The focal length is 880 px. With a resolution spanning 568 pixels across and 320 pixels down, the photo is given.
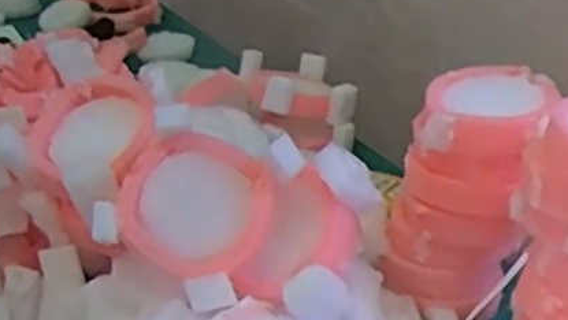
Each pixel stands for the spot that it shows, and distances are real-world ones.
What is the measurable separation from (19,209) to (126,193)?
151 millimetres

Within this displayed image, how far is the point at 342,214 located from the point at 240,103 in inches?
16.33

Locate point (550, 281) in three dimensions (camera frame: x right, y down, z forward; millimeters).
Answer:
(171, 78, 580)

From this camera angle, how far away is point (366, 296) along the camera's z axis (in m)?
0.622

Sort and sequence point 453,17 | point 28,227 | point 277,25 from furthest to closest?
1. point 277,25
2. point 453,17
3. point 28,227

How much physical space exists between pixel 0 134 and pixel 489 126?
348 millimetres

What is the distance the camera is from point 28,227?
690 mm

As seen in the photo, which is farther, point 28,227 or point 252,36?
point 252,36

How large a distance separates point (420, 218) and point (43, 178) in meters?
0.289

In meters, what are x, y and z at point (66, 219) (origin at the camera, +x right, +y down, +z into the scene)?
(-0.170, 0.046, 0.671)

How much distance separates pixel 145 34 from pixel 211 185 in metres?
0.718

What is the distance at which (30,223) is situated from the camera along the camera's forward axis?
26.99 inches

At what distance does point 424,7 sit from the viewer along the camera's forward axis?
3.909ft

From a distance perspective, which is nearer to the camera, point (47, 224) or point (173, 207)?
point (173, 207)

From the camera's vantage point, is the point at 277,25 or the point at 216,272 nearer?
the point at 216,272

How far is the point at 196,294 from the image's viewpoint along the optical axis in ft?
1.796

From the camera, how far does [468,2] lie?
113.9 centimetres

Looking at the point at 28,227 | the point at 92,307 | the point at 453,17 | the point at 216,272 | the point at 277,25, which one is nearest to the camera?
the point at 216,272

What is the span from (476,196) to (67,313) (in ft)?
1.033

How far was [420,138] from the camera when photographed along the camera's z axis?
2.181ft

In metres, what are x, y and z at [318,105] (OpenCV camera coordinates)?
(0.036, -0.058, 0.958)

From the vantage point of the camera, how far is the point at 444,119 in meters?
0.640

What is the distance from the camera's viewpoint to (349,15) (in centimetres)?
126.6
